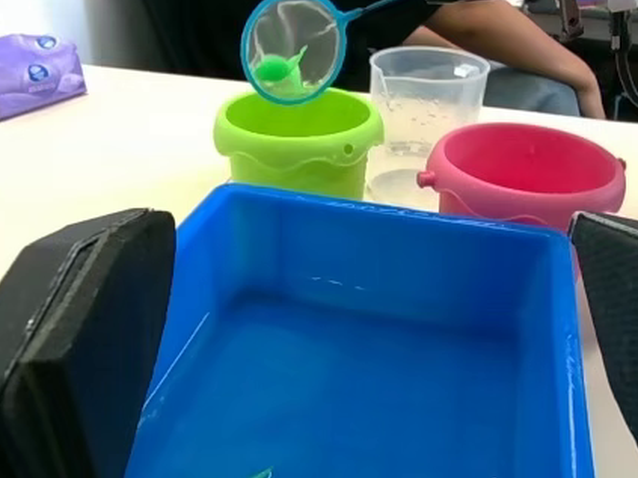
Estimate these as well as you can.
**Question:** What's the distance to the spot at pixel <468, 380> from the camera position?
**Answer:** ~30.0 cm

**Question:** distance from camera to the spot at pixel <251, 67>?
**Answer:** ~40.5 cm

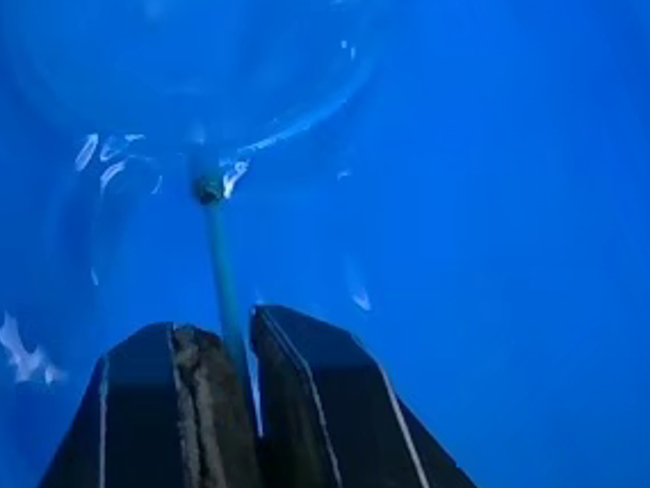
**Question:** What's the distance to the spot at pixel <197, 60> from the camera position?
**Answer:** ~14.8 cm

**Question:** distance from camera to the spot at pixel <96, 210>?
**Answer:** ~13.7 cm

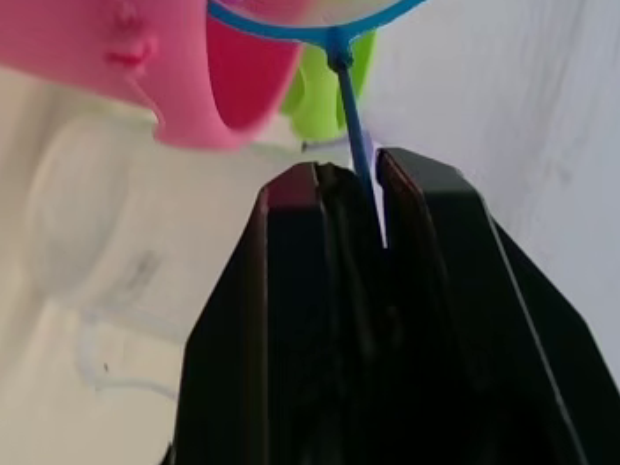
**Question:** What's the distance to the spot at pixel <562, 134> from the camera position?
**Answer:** ~67.1 cm

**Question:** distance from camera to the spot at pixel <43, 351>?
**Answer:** ~26.9 cm

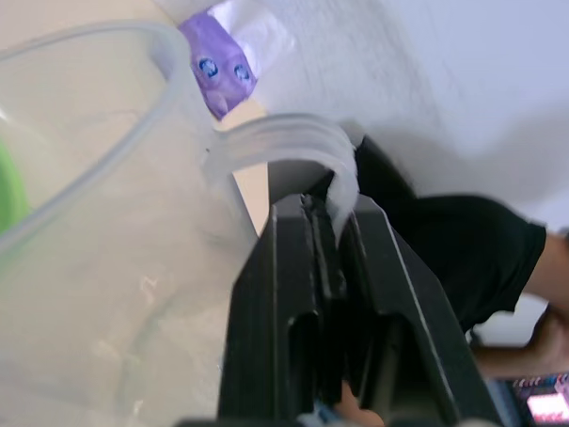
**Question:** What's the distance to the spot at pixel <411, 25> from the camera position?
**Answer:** ~55.5 cm

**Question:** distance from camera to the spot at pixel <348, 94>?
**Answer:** ~67.7 cm

